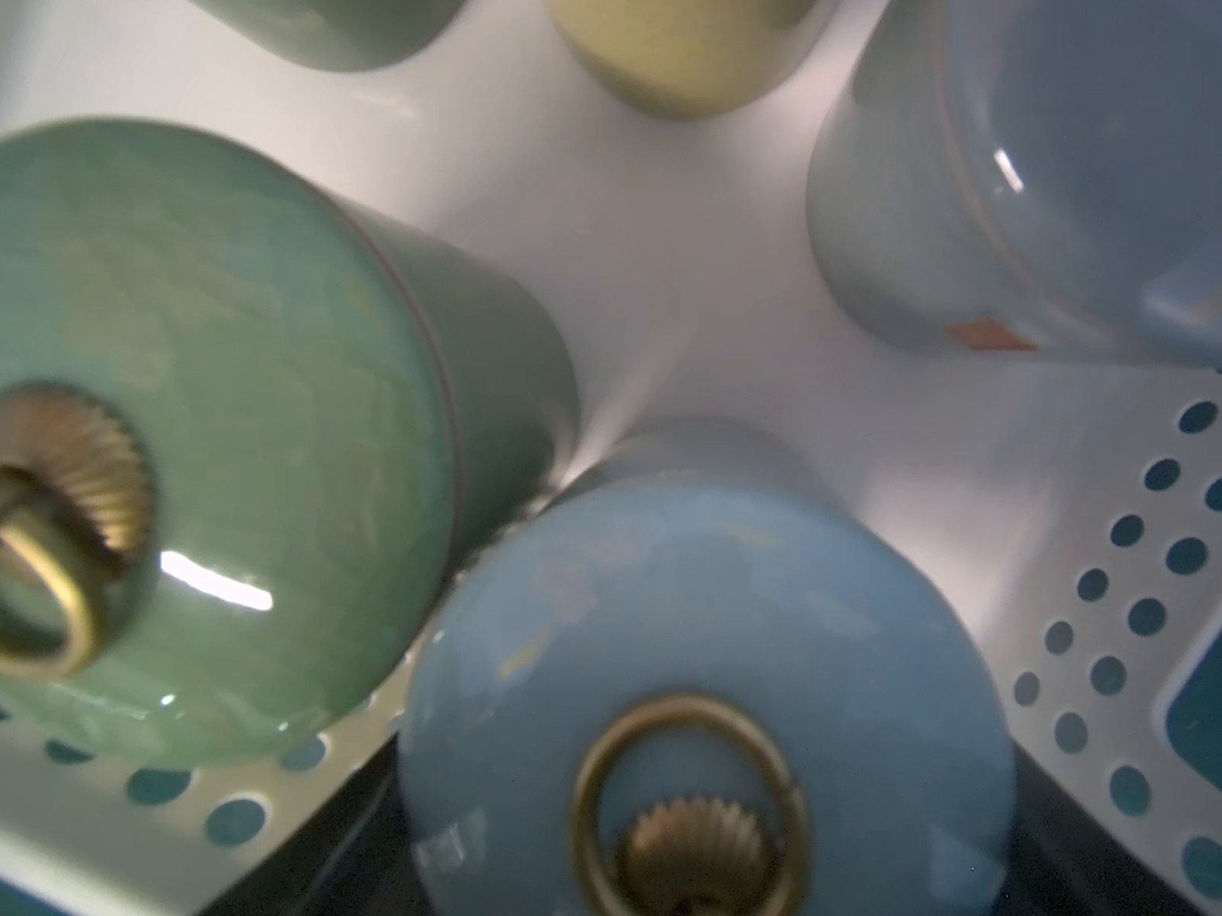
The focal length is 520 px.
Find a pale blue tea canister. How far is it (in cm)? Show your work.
Position in the image: (630, 666)
Opposite edges: (415, 671), (986, 671)
Size in the image = 986 - 415 = 571 px
Real size ≈ 6.8 cm
Depth = focal length · real size / size in the image = 520 · 6.8 / 571 = 6.2 cm
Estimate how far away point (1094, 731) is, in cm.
12.2
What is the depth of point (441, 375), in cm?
6.1
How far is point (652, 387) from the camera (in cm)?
14.5
